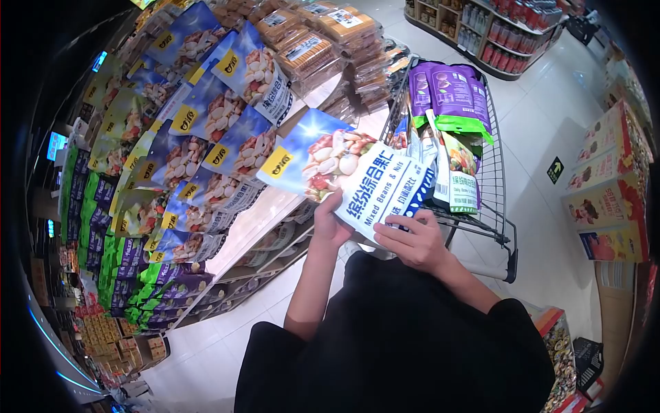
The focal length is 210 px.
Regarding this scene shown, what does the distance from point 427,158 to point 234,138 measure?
0.566 meters

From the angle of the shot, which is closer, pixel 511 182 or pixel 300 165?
pixel 300 165

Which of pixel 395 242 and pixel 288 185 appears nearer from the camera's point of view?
pixel 395 242

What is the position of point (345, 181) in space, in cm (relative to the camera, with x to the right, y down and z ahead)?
(0.9, -5.2, 38.2)

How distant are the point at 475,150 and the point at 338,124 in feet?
2.030

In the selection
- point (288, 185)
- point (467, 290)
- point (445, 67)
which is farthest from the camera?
point (445, 67)

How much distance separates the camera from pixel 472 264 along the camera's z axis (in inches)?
50.01

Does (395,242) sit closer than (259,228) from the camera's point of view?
Yes

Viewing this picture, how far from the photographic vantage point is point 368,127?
0.922m

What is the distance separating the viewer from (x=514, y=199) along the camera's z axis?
1.152 metres

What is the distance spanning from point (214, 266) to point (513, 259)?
1.075 metres

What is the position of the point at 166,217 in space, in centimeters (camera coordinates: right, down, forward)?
(-55.3, 2.2, 50.8)

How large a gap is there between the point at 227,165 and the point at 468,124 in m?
0.781

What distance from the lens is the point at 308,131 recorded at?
451mm

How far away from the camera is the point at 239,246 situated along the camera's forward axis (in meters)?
0.783

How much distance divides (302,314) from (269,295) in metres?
1.349

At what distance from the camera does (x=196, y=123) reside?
0.401m

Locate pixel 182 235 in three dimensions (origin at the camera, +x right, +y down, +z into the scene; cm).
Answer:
(-52.7, 8.3, 55.9)

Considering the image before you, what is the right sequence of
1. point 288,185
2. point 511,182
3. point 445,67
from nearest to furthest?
1. point 288,185
2. point 445,67
3. point 511,182

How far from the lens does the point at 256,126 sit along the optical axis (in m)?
0.532

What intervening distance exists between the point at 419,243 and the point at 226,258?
2.547 feet

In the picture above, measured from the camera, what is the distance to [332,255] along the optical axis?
15.48 inches

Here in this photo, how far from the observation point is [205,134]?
435 mm
